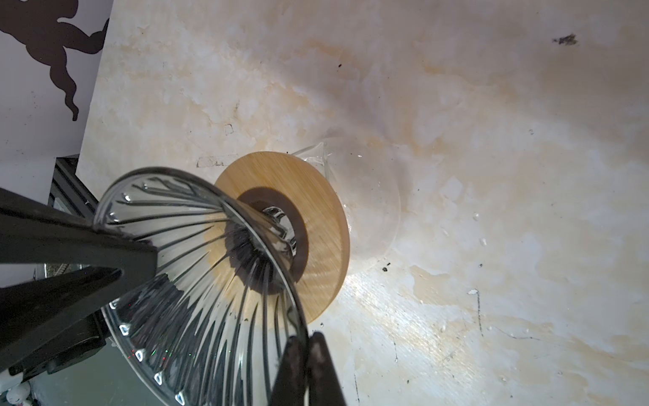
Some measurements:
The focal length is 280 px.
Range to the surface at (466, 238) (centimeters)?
23.8
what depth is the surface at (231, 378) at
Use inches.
5.3
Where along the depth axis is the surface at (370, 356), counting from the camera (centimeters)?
28.2
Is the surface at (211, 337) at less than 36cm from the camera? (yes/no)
yes
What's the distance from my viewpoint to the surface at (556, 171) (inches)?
8.3
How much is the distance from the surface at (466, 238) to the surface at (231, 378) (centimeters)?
19.4
